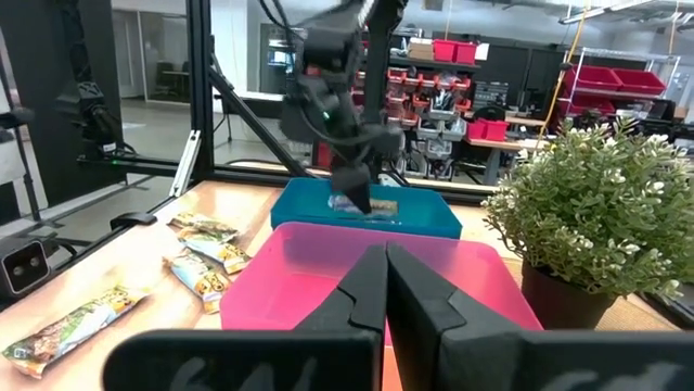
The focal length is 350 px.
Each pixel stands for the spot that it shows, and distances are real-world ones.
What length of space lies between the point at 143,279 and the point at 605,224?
0.470 metres

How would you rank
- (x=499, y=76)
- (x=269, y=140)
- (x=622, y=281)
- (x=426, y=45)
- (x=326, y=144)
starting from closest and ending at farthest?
1. (x=622, y=281)
2. (x=326, y=144)
3. (x=269, y=140)
4. (x=426, y=45)
5. (x=499, y=76)

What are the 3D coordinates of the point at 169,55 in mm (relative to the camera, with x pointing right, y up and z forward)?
(-2147, 1697, 4178)

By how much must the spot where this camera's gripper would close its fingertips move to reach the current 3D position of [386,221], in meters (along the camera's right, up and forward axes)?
(0.052, -0.020, 0.477)

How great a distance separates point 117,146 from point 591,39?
4.679 metres

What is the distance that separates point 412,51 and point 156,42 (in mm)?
3442

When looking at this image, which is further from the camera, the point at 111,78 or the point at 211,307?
the point at 111,78

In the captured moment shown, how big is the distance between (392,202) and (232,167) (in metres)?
0.401

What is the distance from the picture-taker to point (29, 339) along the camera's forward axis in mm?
286

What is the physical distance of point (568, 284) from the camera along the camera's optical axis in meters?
0.316

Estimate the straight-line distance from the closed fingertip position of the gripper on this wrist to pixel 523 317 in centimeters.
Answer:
24.8

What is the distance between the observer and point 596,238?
27.9cm

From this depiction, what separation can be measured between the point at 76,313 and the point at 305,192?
14.43 inches

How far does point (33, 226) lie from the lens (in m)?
2.318

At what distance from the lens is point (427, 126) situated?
230.2 centimetres

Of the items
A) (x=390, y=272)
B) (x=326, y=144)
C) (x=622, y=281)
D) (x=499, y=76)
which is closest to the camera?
(x=390, y=272)

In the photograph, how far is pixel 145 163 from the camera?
79.3 centimetres

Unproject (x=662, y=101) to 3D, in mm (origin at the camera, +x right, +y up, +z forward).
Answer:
(2968, 913, 3307)

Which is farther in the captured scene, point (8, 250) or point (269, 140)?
point (269, 140)

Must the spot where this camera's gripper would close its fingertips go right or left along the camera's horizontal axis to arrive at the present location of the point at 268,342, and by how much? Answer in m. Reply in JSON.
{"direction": "left", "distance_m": 0.019}

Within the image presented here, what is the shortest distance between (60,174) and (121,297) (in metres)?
2.830

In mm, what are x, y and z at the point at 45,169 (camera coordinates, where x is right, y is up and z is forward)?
(-2082, 191, 2384)

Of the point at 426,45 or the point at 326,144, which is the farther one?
the point at 426,45

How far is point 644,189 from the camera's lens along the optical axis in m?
0.265

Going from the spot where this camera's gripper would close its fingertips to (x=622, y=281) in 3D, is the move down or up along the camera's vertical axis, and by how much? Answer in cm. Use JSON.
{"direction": "down", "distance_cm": 4.6}

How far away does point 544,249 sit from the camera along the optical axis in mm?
301

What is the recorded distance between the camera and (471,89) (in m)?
2.267
